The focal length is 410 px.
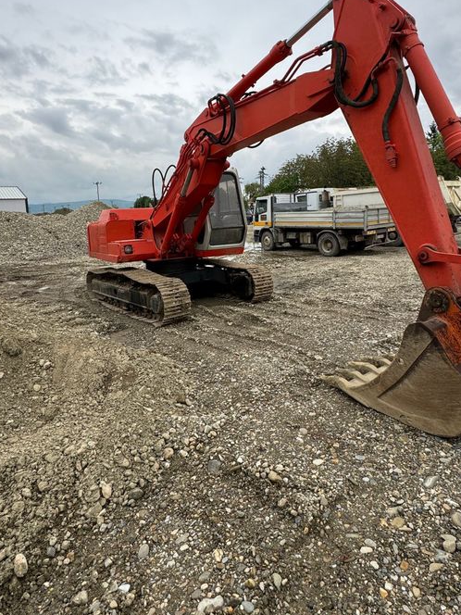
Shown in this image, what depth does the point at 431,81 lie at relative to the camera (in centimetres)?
330

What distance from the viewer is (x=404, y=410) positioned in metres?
3.57

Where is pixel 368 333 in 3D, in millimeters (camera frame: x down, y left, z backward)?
(340, -1995, -6040)

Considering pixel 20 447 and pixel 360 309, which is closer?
pixel 20 447

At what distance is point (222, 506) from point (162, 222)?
5.62m

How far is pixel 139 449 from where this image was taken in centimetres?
338

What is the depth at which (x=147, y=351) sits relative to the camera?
217 inches

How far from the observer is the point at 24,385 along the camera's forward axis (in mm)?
4288

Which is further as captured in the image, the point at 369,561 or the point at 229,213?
the point at 229,213

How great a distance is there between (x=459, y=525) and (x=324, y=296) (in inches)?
243

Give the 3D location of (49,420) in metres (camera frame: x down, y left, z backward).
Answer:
(1.00, 1.66, -3.84)

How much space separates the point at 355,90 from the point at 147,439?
374cm

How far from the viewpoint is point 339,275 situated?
434 inches

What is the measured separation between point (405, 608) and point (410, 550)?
368 millimetres

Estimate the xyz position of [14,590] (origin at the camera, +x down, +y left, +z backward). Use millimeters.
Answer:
(1459, 1136, -2306)

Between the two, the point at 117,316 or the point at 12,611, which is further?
the point at 117,316

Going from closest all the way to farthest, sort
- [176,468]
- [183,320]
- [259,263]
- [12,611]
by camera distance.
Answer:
[12,611]
[176,468]
[183,320]
[259,263]

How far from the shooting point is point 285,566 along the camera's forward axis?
2422 millimetres

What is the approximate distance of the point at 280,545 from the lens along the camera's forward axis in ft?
8.38

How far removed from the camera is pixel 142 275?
7365 millimetres

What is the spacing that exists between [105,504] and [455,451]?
257 centimetres

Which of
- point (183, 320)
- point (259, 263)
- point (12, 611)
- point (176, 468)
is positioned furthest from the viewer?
point (259, 263)

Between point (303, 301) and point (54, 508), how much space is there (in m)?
6.18
